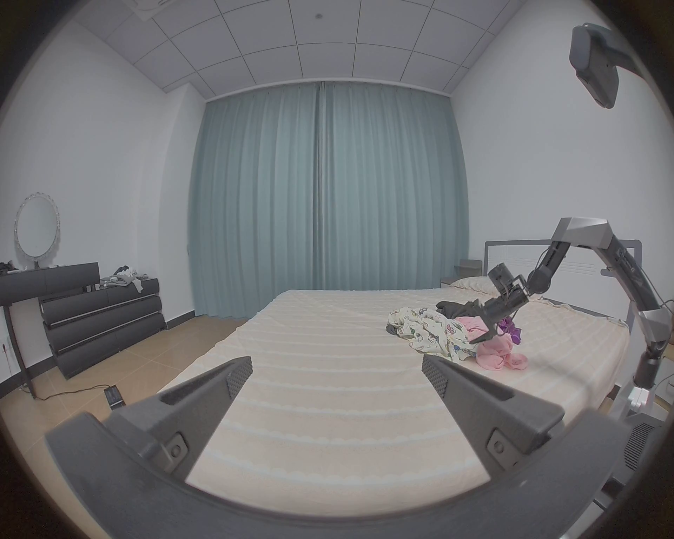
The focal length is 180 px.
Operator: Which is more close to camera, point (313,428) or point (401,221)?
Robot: Of point (313,428) and point (401,221), the camera is closer to point (313,428).
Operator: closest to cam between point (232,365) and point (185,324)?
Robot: Looking at point (232,365) and point (185,324), the camera sits closer to point (232,365).
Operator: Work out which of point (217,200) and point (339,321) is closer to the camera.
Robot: In this photo, of point (217,200) and point (339,321), the one closer to the camera is point (339,321).
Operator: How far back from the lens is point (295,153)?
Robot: As far as I can tell, point (295,153) is 1.73 m from the camera.
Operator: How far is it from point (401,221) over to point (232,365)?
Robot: The direct distance between point (401,221) and point (232,365) works out to 1.97 m.
